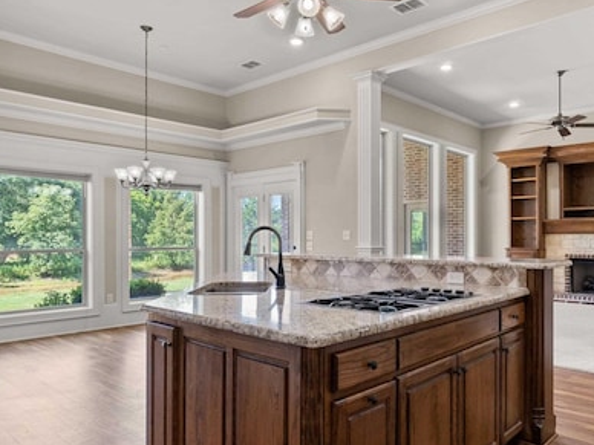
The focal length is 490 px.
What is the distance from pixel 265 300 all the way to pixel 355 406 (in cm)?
94

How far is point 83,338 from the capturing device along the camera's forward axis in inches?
244

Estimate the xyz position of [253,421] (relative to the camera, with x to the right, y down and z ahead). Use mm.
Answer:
(-150, 729, 1807)

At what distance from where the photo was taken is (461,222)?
366 inches

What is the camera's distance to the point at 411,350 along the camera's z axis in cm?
194

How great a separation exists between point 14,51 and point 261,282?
4659 mm

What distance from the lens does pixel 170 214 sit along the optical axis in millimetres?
7620

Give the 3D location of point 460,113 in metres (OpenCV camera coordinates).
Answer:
(3.02, -1.99, 8.66)

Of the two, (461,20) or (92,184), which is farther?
(92,184)

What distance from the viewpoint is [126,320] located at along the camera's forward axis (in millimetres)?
7022

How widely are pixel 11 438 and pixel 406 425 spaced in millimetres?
2608

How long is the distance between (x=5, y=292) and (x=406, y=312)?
228 inches

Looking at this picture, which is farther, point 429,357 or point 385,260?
point 385,260

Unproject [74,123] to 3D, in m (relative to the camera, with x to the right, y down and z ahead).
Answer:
(-2.76, -1.25, 6.55)

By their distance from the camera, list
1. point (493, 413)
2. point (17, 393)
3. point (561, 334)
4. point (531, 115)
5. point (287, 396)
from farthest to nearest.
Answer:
point (531, 115) → point (561, 334) → point (17, 393) → point (493, 413) → point (287, 396)

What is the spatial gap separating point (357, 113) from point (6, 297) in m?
4.73

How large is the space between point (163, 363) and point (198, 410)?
311mm

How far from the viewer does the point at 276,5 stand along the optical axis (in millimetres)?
3386

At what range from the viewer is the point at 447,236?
923 cm

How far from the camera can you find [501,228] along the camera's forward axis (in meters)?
9.13

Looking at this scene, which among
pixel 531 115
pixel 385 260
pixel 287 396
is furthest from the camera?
pixel 531 115

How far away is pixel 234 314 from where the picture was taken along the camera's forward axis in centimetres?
204

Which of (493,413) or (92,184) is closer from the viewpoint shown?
(493,413)
